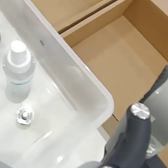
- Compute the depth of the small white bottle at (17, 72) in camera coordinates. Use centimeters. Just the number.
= 19.0
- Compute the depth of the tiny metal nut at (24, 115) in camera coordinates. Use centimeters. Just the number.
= 26.7
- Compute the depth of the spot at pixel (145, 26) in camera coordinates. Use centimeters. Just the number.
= 37.5
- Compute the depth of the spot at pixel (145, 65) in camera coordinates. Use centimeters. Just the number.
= 37.1
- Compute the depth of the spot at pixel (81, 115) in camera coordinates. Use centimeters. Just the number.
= 30.2
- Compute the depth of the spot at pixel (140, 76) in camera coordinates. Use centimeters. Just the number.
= 36.0
